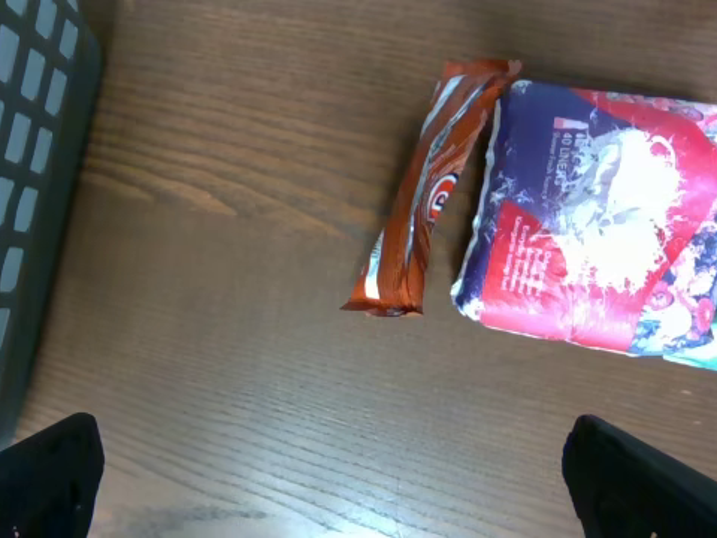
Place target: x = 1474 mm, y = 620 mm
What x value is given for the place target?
The place target's x value is 1474 mm.
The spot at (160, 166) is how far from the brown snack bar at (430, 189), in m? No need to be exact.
0.19
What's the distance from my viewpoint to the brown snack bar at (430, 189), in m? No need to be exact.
0.29
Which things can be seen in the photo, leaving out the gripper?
A brown-wrapped bar, a pink and purple plastic package, a dark basket with holes
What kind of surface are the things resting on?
They are resting on a brown wooden surface with visible grain.
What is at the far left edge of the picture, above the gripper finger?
Part of a dark basket with holes
